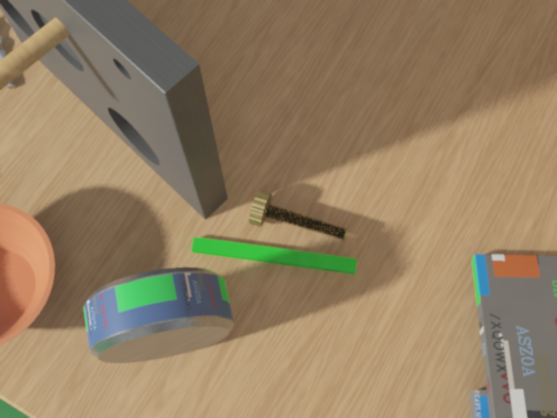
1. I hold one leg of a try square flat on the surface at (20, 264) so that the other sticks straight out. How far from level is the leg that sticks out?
Approximately 90°.
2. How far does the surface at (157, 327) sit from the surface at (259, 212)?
Approximately 12 cm.
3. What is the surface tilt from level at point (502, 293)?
Approximately 9°.
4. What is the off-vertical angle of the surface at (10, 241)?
Approximately 35°.
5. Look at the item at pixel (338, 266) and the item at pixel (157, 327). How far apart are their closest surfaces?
Approximately 3 cm.
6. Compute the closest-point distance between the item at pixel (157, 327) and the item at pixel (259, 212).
Approximately 5 cm.
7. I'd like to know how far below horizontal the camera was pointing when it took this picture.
Approximately 70°.
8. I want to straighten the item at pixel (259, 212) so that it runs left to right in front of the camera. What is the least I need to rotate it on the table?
Approximately 18°.
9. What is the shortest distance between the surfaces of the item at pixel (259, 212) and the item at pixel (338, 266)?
Approximately 1 cm.
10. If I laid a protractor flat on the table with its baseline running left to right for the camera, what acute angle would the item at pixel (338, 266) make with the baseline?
Approximately 8°.
